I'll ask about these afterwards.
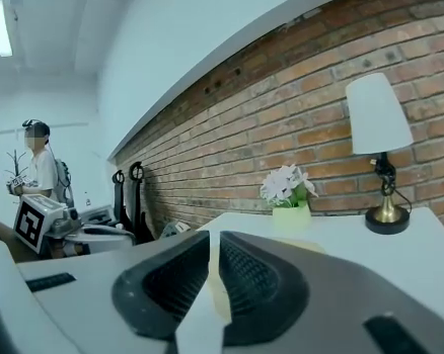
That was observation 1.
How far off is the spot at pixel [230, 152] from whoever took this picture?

Approximately 2.3 feet.

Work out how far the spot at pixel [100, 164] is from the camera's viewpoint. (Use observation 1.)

Close to 6.6 feet.

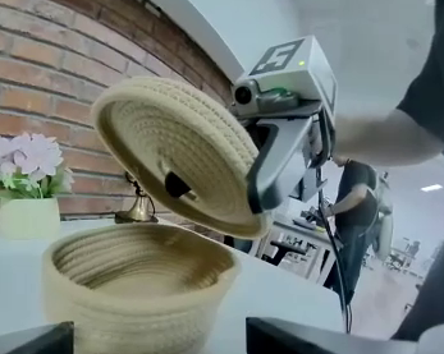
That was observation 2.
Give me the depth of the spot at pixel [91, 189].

Its depth is about 1.5 feet.

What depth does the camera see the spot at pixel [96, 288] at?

Roughly 0.5 feet from the viewpoint.

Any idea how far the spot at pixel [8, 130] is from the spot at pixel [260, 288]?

roughly 2.0 feet

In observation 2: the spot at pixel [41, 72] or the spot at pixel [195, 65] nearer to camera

Pretty sure it's the spot at pixel [41, 72].

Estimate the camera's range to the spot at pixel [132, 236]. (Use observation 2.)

I'd estimate 0.7 feet.

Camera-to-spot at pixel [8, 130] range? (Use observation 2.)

Around 0.8 feet.

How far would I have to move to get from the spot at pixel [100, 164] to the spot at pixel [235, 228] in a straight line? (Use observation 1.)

About 8.0 feet, straight-line.

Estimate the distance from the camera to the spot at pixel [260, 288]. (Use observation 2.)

Roughly 1.1 feet.

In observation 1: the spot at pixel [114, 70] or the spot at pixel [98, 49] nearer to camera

Pretty sure it's the spot at pixel [114, 70].

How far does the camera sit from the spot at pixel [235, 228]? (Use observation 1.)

It's about 2.0 feet away.

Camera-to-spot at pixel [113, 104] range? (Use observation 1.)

I'd say 4.6 feet.

